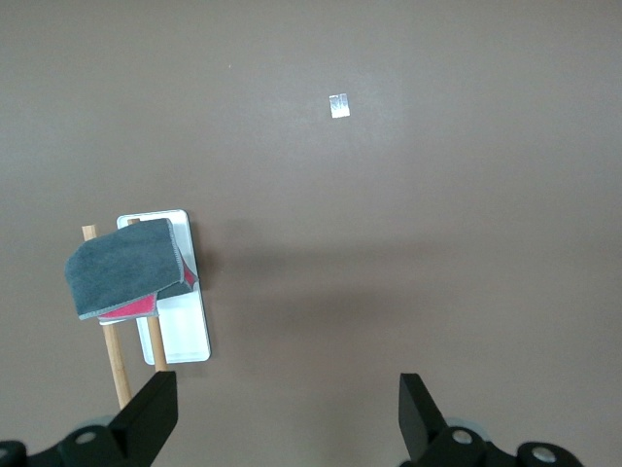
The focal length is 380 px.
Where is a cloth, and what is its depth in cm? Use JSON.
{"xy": [120, 268], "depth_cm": 43.8}
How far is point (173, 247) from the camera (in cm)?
46.6
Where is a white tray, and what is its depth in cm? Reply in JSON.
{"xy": [182, 315], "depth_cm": 58.5}
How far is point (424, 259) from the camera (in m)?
0.56
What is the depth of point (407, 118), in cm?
52.6
